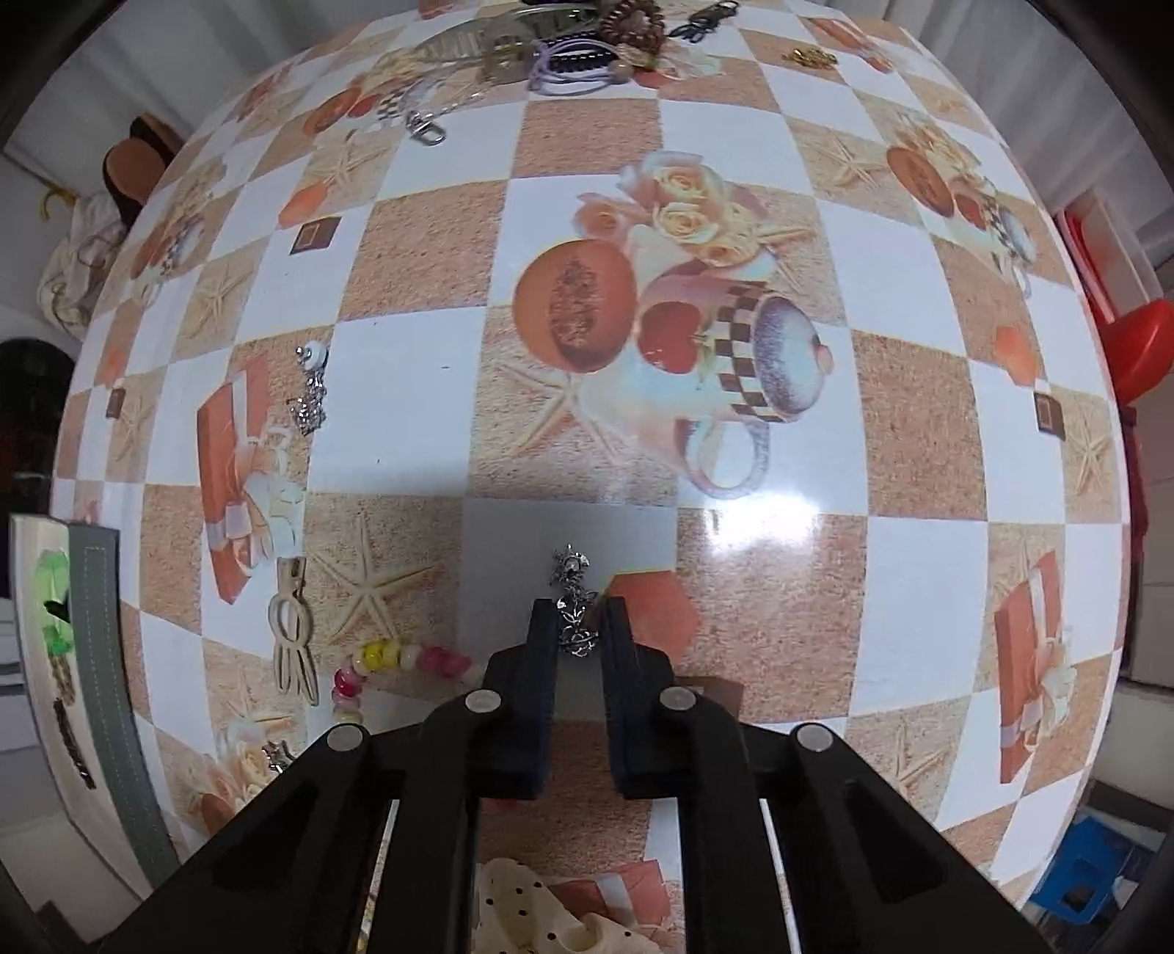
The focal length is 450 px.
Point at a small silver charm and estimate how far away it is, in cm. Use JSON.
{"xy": [577, 641], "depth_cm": 12.7}
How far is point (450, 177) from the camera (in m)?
0.153
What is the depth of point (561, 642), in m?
0.127
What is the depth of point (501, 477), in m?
0.135
